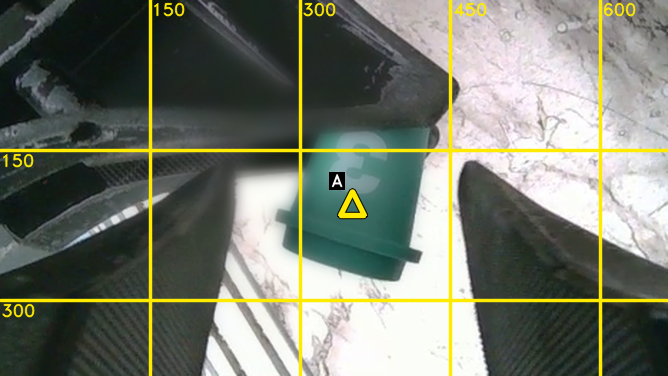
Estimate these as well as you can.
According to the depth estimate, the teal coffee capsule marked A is 12.6 cm from the camera.
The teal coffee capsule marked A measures 2.8 cm across.
